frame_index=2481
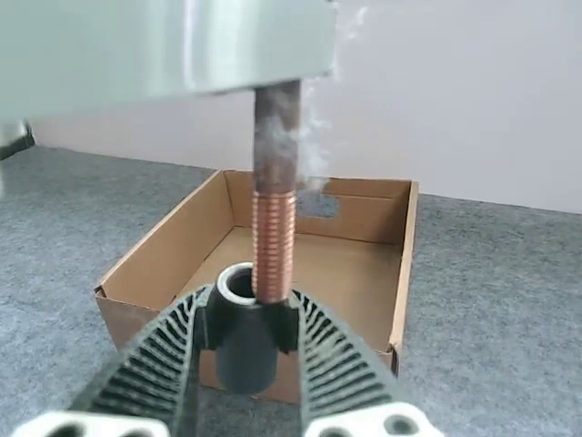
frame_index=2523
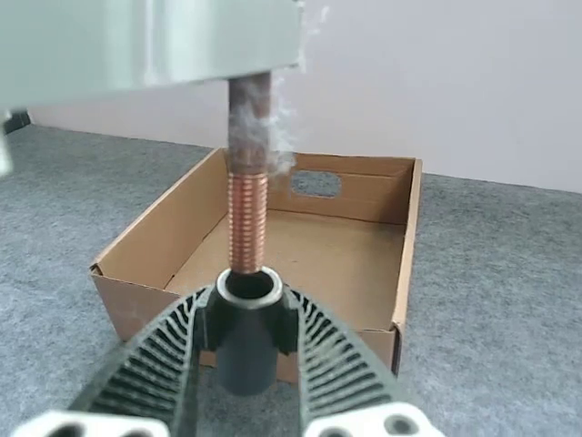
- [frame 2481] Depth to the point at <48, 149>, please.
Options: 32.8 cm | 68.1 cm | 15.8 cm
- 68.1 cm
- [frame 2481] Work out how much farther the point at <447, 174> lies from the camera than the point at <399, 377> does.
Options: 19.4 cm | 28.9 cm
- 19.4 cm
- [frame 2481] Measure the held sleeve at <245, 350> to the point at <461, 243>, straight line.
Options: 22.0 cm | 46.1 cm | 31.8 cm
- 31.8 cm
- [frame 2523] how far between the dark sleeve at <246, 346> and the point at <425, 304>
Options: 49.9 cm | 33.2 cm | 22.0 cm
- 22.0 cm
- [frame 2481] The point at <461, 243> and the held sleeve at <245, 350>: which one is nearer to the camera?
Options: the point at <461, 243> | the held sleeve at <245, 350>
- the held sleeve at <245, 350>
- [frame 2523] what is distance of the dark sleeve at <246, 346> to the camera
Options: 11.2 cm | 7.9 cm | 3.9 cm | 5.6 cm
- 11.2 cm
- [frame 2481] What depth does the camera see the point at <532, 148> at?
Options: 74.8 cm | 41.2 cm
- 41.2 cm
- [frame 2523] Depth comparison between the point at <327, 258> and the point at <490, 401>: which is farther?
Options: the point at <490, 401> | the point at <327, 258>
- the point at <327, 258>
